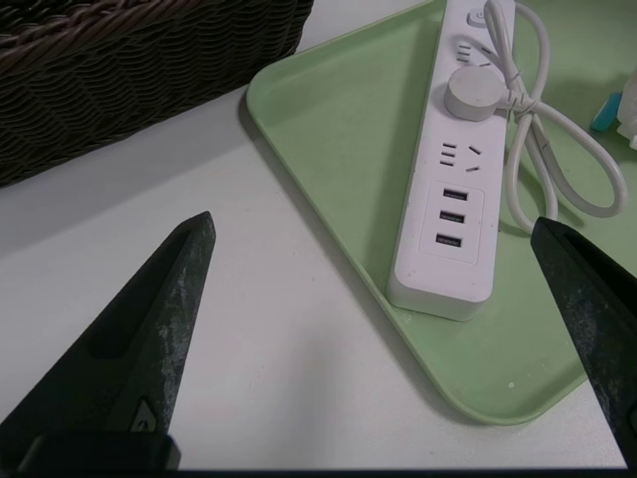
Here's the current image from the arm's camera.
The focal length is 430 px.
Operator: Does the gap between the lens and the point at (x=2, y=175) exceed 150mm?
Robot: yes
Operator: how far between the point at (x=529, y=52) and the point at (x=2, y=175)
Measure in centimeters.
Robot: 36.7cm
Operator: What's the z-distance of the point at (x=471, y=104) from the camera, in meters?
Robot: 0.232m
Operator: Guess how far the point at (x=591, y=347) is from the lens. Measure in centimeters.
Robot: 9.0cm
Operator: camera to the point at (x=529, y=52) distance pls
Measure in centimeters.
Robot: 31.4cm
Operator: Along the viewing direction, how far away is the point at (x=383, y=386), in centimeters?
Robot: 21.1cm
